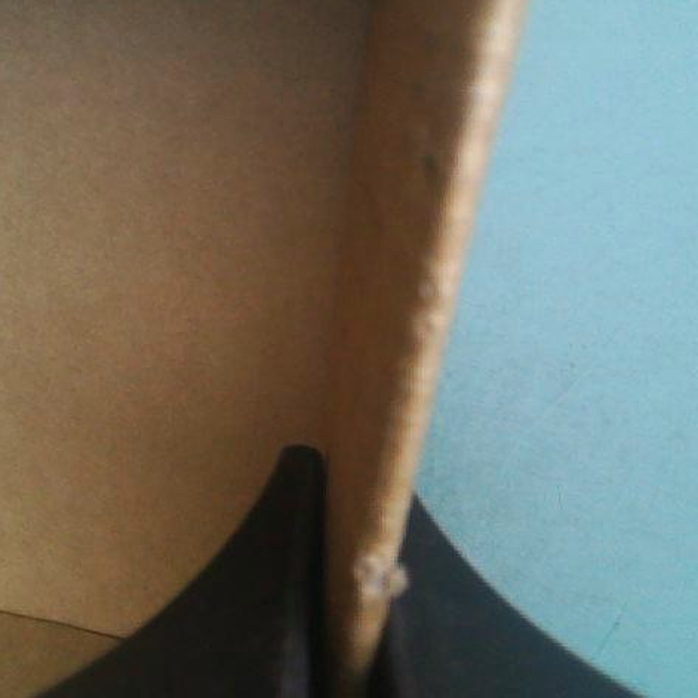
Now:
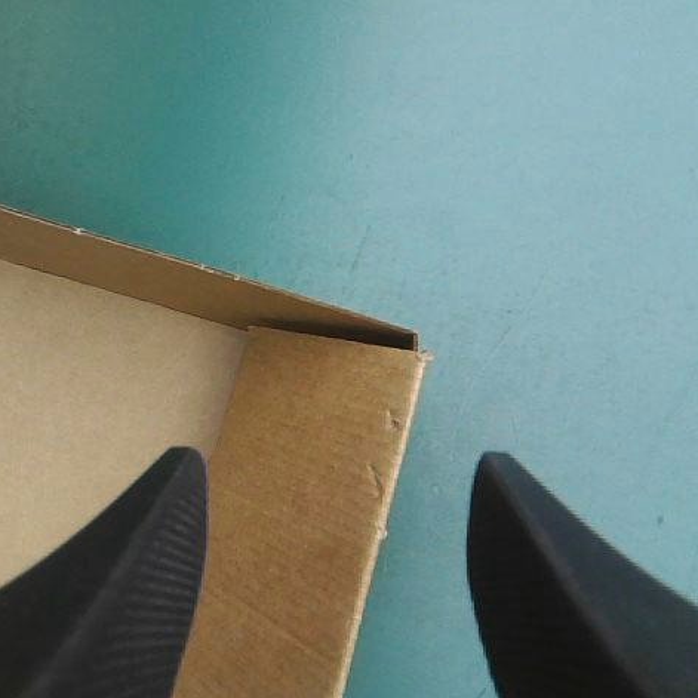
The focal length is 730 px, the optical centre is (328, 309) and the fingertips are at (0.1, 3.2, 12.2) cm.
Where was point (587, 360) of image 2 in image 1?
[653, 432]
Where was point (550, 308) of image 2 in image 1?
[619, 368]
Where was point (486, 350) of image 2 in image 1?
[540, 406]
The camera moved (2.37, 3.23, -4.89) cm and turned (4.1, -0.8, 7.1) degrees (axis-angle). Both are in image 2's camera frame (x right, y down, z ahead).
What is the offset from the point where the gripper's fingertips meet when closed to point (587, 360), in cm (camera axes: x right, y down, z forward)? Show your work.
In image 1: (653, 432)
Lens distortion: small
Without the rotation = (653, 432) rotated by (-4.1, 0.8, -7.1) degrees = (686, 444)
Parallax in x = 686 - 587 = 99 px
Pixels from centre = 686 - 328 = 358 px
Depth = (focal length * move right - pixels from centre * move ahead) / parallax = (730 * 2.37 - 358 * (-4.89)) / 99 = (1730.1 - (-1750.62)) / 99 = 3480.72 / 99 = 35.2 cm
Right of the camera = (x - centre x) * depth / focal length = (587 - 328) * 35.2 / 730 = 12.5 cm
Down from the camera = (y - centre y) * depth / focal length = (360 - 309) * 35.2 / 730 = 2.5 cm
Offset = (right, down, depth) - fingertips = (12.5, 2.5, 35.2) - (0.1, 3.2, 12.2) = (12.4, -0.7, 23.0) cm
If I closed now, would that point be between the fingertips? no
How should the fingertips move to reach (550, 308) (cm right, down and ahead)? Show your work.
In image 1: (619, 368)
Lens distortion: small
Without the rotation = (619, 368) rotated by (-4.1, 0.8, -7.1) degrees = (641, 384)
Parallax in x = 641 - 550 = 91 px
Pixels from centre = 641 - 328 = 313 px
Depth = (focal length * move right - pixels from centre * move ahead) / parallax = (730 * 2.37 - 313 * (-4.89)) / 91 = (1730.1 - (-1530.57)) / 91 = 3260.67 / 91 = 35.8 cm
Right of the camera = (x - centre x) * depth / focal length = (550 - 328) * 35.8 / 730 = 10.9 cm
Down from the camera = (y - centre y) * depth / focal length = (308 - 309) * 35.8 / 730 = 0.0 cm
Offset = (right, down, depth) - fingertips = (10.9, 0.0, 35.8) - (0.1, 3.2, 12.2) = (10.8, -3.2, 23.6) cm
If I closed now, would that point be between the fingertips? no
